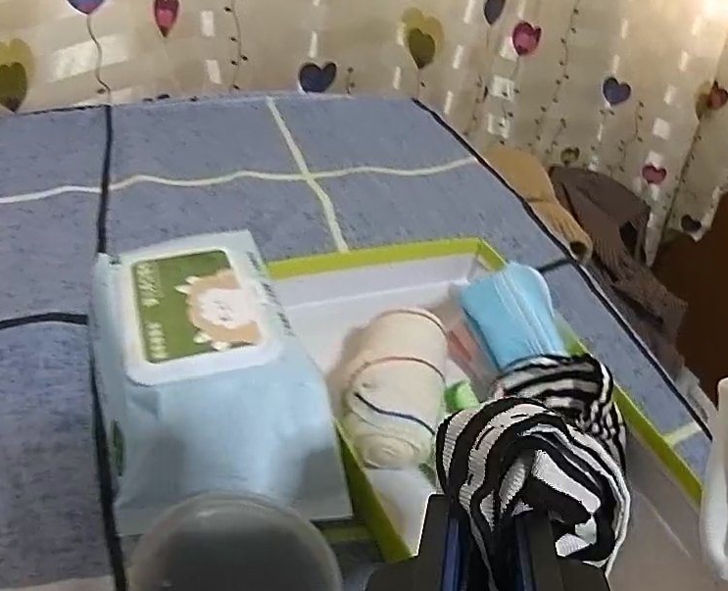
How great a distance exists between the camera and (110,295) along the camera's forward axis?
26.5cm

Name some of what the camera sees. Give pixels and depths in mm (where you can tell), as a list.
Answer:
- beige roll [391,380]: 268 mm
- clear round lid [234,576]
- wipes pack [210,370]: 221 mm
- black-and-white striped sock [533,468]: 104 mm
- green-rimmed white box [376,263]: 370 mm

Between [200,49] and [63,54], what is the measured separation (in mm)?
170

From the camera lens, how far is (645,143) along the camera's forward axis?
0.891 meters

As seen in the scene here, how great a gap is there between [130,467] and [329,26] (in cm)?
56.5

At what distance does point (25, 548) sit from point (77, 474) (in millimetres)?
45

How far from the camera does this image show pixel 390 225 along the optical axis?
447 millimetres

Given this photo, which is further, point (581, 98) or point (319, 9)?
point (581, 98)

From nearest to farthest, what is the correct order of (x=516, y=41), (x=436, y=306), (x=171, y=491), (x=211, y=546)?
(x=211, y=546), (x=171, y=491), (x=436, y=306), (x=516, y=41)

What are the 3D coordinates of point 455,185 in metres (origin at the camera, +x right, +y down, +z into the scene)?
(0.076, -0.095, 0.508)

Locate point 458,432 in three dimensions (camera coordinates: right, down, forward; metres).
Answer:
(0.018, 0.027, 0.115)

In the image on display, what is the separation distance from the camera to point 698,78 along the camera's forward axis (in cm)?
78.6

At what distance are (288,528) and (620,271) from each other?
29.65 inches

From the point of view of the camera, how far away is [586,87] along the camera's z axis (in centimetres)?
85.6

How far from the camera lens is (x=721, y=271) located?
3.168ft

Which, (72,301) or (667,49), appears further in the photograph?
(667,49)

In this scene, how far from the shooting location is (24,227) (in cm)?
38.6

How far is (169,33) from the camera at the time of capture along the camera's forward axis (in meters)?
0.597
